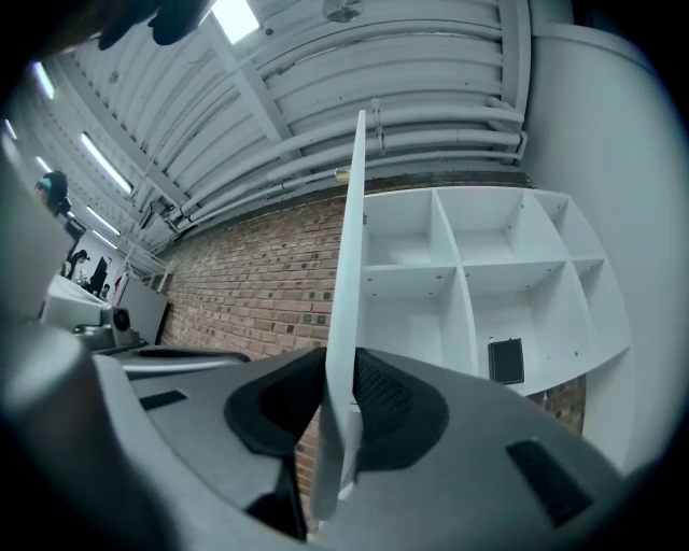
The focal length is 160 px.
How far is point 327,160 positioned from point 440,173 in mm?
820

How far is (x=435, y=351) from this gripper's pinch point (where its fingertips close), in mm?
515

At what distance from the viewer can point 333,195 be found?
1.183m

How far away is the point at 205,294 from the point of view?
110.1 cm

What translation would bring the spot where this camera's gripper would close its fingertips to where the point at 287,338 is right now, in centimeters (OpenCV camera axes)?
(-26.3, 27.2, 62.1)

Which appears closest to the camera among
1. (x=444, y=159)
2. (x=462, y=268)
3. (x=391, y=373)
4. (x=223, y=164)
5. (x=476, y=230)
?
(x=391, y=373)

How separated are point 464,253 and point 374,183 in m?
0.830

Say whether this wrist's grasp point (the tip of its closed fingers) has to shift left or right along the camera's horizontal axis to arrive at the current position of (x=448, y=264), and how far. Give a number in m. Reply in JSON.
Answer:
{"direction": "right", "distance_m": 0.268}

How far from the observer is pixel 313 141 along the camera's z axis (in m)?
0.883

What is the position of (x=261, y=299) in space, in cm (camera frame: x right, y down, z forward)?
(-48.9, 16.8, 88.9)

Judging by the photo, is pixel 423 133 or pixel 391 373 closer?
pixel 391 373

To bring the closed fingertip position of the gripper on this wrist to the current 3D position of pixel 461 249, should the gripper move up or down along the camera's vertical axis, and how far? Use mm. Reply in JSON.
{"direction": "up", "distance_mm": 147}

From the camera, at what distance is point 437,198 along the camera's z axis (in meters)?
0.478

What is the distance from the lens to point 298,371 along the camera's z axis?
7.4cm

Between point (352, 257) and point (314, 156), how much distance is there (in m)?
1.210

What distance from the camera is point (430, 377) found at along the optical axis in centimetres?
6.0

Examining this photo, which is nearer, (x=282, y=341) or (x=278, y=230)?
(x=282, y=341)

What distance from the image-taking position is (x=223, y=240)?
4.637ft

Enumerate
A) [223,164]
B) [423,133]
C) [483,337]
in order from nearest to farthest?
[483,337] → [423,133] → [223,164]

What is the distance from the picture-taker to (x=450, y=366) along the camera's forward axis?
1.195 ft

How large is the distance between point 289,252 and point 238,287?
442mm

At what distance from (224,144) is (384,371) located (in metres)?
2.109

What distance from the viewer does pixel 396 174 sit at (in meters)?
1.087

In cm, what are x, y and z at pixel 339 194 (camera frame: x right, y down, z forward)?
(-3.3, -58.7, 116.6)

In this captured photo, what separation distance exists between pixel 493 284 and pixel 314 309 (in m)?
0.726

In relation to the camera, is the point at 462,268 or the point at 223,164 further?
the point at 223,164

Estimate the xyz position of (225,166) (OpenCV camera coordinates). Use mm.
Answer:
(-1318, -1169, 1379)
